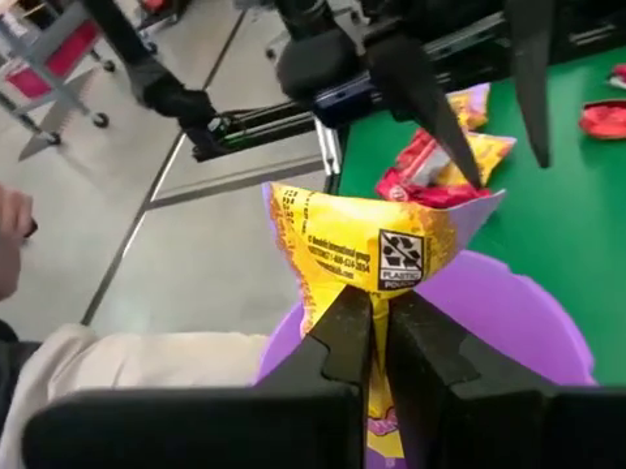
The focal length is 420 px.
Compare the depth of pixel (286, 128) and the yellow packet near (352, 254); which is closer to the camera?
yellow packet near (352, 254)
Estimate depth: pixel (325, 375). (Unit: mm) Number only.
61
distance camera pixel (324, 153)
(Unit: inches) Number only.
21.6
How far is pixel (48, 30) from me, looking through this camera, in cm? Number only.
317.7
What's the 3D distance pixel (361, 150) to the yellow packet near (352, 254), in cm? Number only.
46.6
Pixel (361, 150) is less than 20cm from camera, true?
No.
